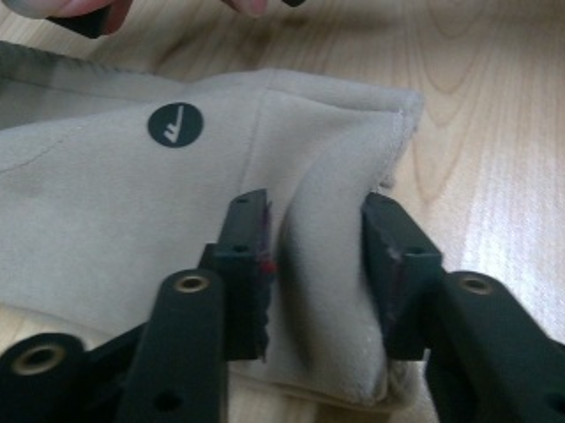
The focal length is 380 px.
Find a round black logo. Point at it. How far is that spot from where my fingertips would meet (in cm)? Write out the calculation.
Where the fingertips would meet: pixel (308, 237), depth ≈ 11.4 cm
Round black logo: pixel (175, 122), depth ≈ 13.3 cm
Ahead = object depth − fingertip depth = 13.3 − 11.4 = 1.9 cm
Right of the fingertips ≈ -4.4 cm
Down from the fingertips ≈ -3.9 cm
Distance = √(ahead² + right² + down²) = √(1.9² + (-4.4)² + (-3.9)²) = 6.2 cm
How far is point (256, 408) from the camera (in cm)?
8.5
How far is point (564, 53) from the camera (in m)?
0.140
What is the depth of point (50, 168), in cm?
12.2
